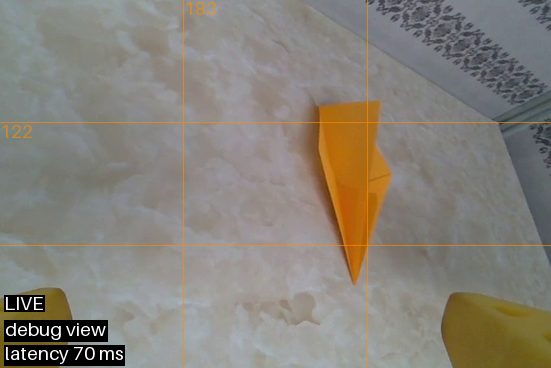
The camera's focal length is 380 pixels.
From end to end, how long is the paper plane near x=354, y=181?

roughly 160 mm

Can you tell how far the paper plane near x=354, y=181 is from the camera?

roughly 385 mm

